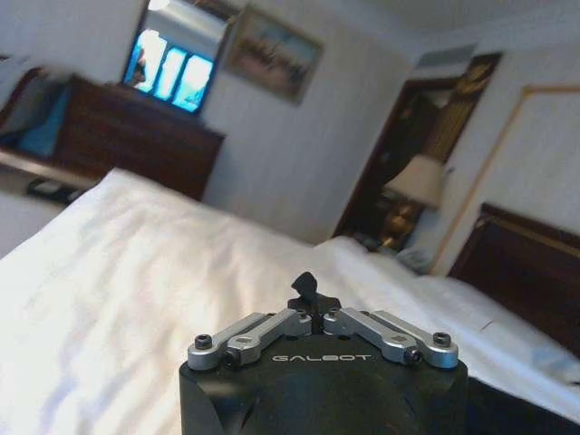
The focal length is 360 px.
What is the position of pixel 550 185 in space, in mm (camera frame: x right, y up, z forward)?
(1469, 211, 2014)

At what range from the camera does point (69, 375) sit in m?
0.492

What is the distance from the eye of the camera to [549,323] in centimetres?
177.2

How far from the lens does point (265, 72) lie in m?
3.327

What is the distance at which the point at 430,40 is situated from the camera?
3.451m

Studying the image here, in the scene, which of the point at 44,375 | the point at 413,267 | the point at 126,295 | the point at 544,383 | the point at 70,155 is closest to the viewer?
the point at 44,375

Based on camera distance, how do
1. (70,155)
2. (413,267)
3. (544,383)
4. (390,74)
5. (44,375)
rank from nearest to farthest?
1. (44,375)
2. (544,383)
3. (413,267)
4. (70,155)
5. (390,74)

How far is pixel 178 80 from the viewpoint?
312.5 centimetres

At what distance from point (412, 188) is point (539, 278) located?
38.44 inches

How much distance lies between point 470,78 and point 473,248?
144.0 cm

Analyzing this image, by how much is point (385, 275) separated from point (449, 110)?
203.9cm

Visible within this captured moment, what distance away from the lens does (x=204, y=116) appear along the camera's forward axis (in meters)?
3.316

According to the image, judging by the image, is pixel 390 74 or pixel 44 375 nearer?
pixel 44 375

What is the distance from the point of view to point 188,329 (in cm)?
70.9

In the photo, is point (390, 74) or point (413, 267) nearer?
point (413, 267)

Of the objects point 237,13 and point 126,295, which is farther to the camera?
point 237,13

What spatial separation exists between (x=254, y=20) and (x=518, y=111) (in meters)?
2.265

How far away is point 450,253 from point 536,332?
867 millimetres

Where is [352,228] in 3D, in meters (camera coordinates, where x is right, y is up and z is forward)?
(0.665, -0.069, 3.875)

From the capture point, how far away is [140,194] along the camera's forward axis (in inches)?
53.76

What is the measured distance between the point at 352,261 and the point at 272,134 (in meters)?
2.189

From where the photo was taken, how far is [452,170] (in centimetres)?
272.6

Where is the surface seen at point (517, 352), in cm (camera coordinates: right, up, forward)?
(93.8, -53.9, 147.7)
